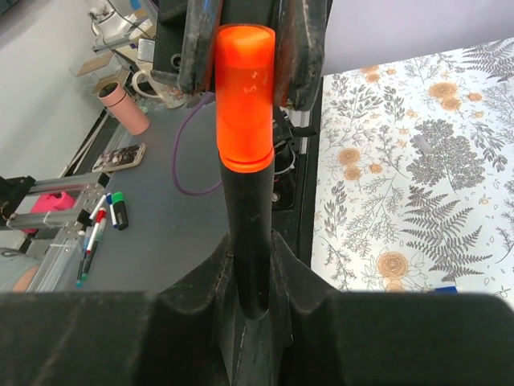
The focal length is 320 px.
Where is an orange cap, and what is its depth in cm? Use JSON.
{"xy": [245, 47], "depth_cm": 7.0}
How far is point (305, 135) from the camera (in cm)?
57.1
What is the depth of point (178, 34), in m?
0.136
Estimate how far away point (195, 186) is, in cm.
66.6
